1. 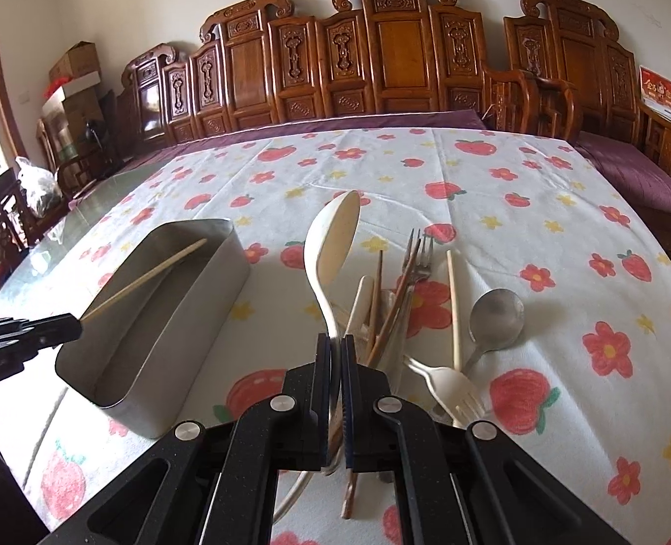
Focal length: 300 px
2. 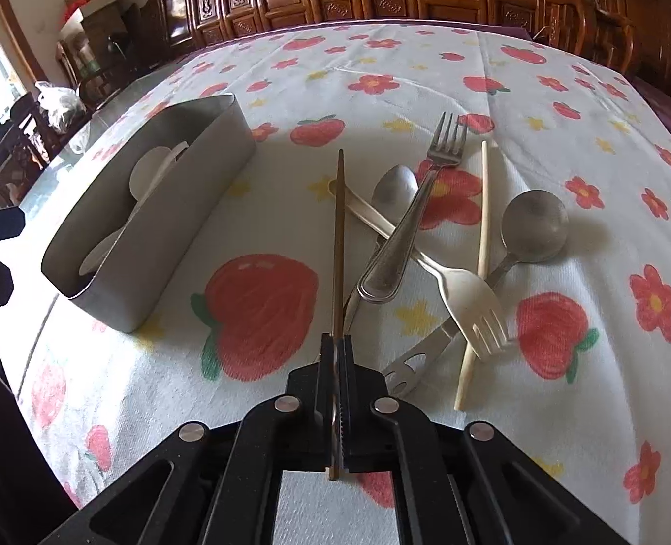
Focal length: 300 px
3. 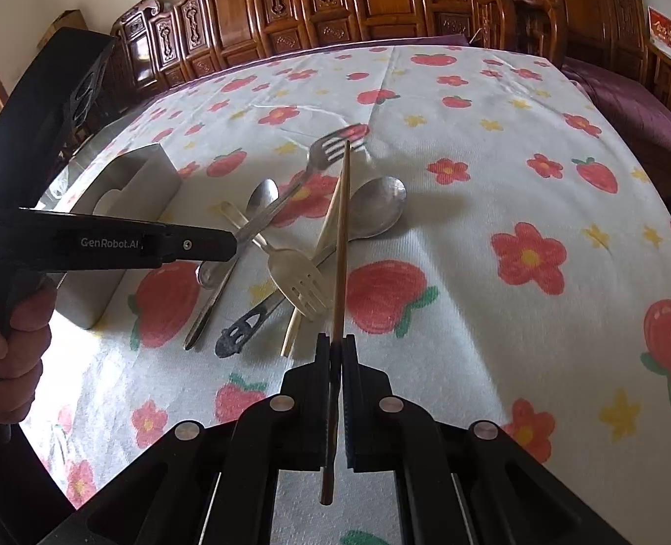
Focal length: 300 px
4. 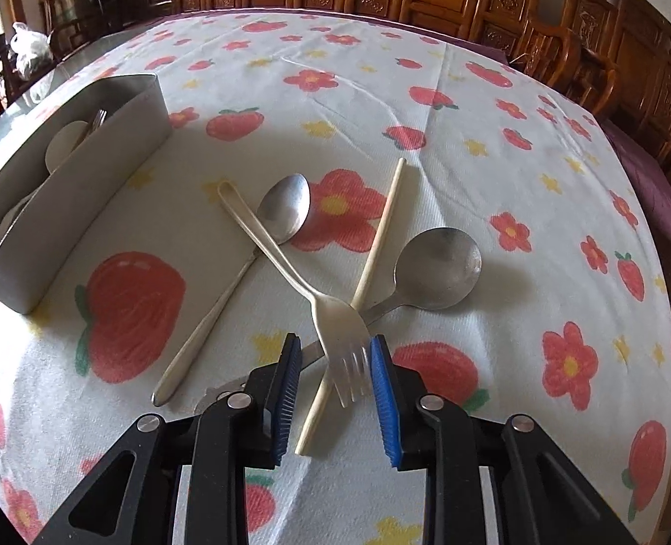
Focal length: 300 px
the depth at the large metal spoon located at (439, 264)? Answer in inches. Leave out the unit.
5.8
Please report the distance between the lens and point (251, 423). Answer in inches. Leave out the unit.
2.9
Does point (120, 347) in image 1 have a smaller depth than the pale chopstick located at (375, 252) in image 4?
no
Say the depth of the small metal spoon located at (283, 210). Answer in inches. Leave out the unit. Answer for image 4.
6.5
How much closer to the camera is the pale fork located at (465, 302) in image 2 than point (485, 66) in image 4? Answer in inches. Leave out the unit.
9.5
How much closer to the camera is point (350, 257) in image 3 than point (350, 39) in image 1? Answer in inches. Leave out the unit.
31.5
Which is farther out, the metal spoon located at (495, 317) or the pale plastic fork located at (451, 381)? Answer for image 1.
metal spoon
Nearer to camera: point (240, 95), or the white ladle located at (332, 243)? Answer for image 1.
white ladle located at (332, 243)
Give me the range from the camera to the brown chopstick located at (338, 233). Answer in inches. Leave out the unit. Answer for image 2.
7.1
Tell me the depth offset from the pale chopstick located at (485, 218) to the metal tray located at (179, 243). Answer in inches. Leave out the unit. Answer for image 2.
1.1
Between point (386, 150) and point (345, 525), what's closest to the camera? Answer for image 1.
point (345, 525)
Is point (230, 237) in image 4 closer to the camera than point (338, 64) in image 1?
yes
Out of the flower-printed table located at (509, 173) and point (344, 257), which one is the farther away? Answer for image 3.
flower-printed table located at (509, 173)
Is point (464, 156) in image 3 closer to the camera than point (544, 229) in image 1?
yes
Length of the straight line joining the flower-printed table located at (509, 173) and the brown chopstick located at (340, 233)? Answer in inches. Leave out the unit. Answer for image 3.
6.4
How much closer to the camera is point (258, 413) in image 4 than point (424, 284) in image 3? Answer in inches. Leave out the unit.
3.8
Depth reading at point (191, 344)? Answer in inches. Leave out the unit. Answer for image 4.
5.3
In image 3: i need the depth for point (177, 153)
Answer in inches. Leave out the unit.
14.5
